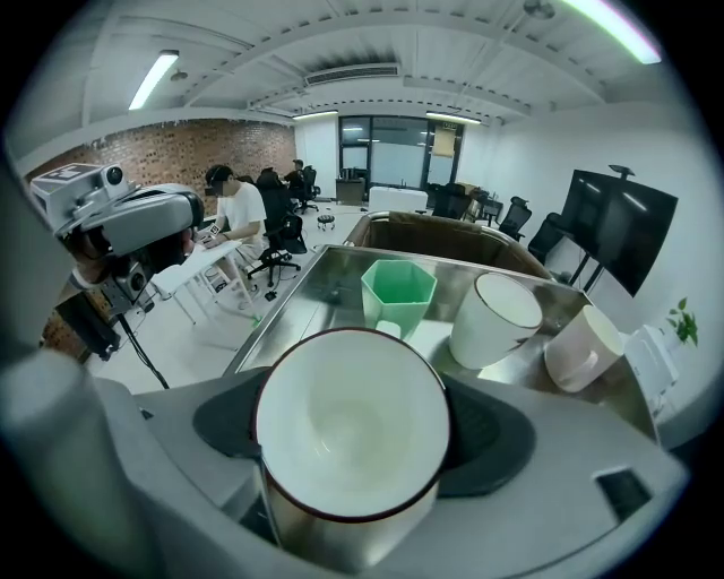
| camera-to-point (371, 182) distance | 4.58 meters. |
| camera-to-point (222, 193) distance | 1.04 meters. |
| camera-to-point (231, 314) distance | 1.49 meters. |
